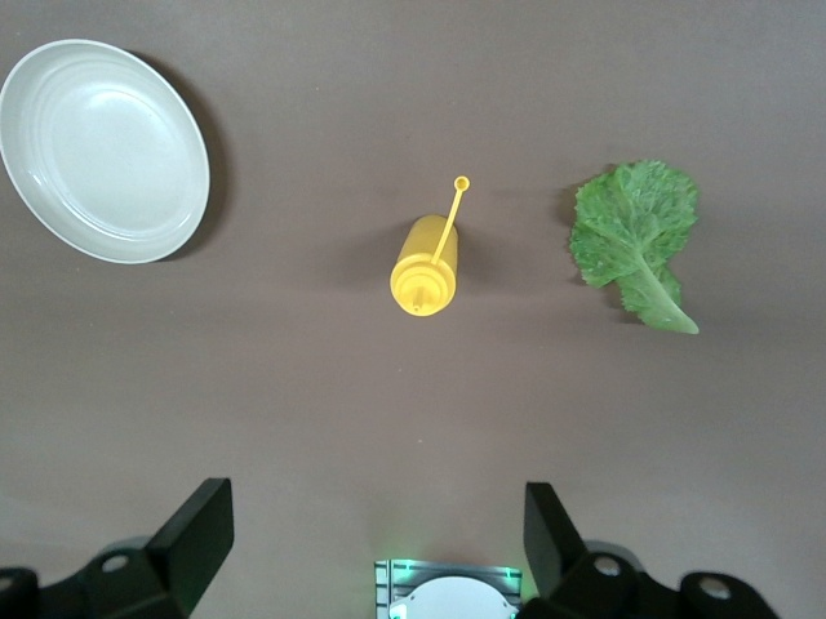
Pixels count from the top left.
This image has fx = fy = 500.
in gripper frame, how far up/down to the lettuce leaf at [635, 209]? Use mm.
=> The up/down offset of the lettuce leaf at [635, 209] from the tool axis, in the tool frame, is 118 mm up.
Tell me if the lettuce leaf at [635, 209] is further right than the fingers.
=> yes
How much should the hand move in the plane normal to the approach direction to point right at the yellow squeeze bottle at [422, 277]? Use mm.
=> To center the yellow squeeze bottle at [422, 277] on the tool axis, the gripper moves 17 mm to the right and 62 mm up.
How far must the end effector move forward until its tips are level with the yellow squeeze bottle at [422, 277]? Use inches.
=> 7.5 in.
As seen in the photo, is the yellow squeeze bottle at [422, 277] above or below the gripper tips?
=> The yellow squeeze bottle at [422, 277] appears above the gripper tips in the photo.
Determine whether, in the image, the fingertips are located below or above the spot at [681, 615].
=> In the image, the fingertips are above the spot at [681, 615].
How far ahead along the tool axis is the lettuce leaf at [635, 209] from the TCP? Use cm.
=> 29.4 cm ahead.
